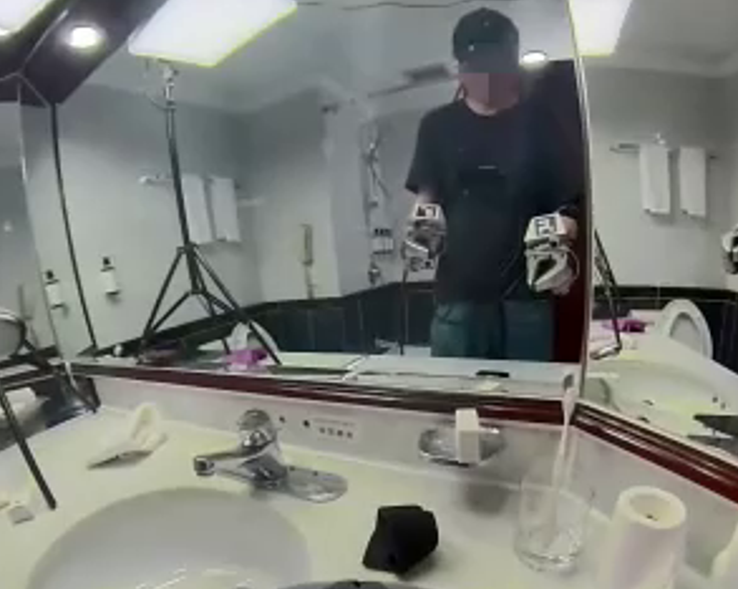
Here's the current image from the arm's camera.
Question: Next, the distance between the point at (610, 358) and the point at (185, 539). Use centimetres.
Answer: 111.8 centimeters

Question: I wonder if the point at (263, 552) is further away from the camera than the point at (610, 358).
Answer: no

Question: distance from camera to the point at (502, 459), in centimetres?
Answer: 46.0 centimeters

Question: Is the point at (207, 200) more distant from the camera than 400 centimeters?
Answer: no

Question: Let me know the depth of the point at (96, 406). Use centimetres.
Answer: 95.5 centimeters

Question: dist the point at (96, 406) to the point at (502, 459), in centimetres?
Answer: 112.2 centimeters

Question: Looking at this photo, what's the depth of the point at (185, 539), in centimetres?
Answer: 45.3 centimeters

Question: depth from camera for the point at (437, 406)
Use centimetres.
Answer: 49.6 centimeters

